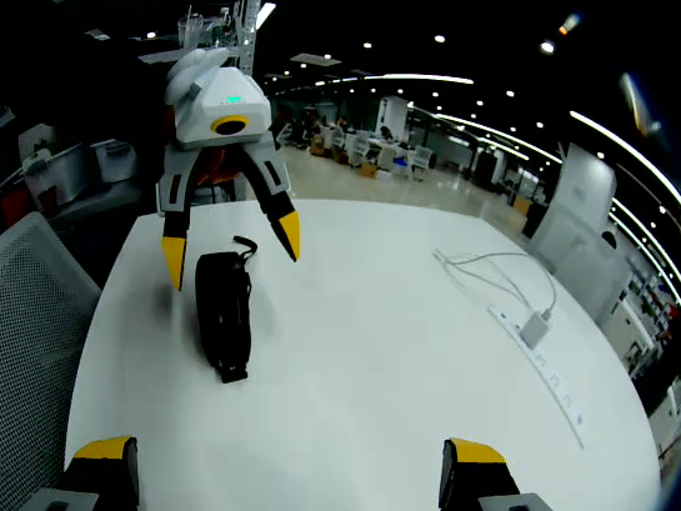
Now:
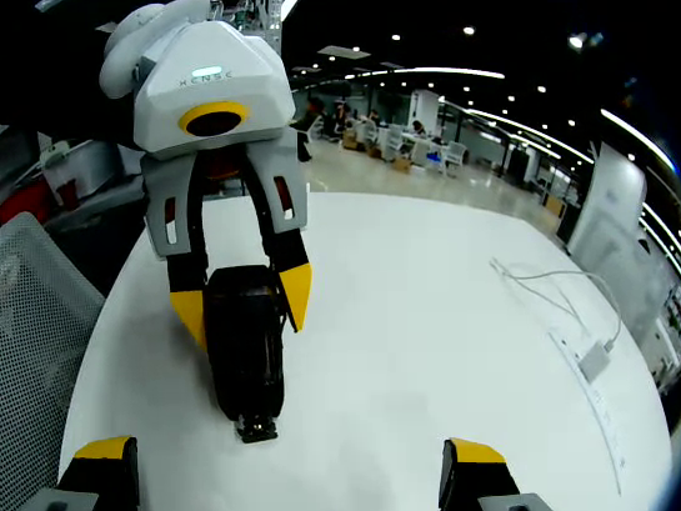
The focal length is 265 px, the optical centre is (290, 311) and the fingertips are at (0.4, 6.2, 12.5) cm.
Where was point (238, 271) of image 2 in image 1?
[218, 255]
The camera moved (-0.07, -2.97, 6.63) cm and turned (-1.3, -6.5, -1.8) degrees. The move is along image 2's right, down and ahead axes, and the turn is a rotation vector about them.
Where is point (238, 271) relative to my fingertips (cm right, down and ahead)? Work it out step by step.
Same point in image 1: (218, 255)
Lens distortion: too large to triangulate
Depth: about 16.3 cm
Right of the camera = (x - centre x) * depth / focal length = (238 - 290) * 16.3 / 265 = -3.2 cm
Down from the camera = (y - centre y) * depth / focal length = (271 - 311) * 16.3 / 265 = -2.5 cm
Offset = (right, down, depth) - fingertips = (-3.2, -2.5, 16.3) - (0.4, 6.2, 12.5) = (-3.6, -8.7, 3.8) cm
Between the fingers? no
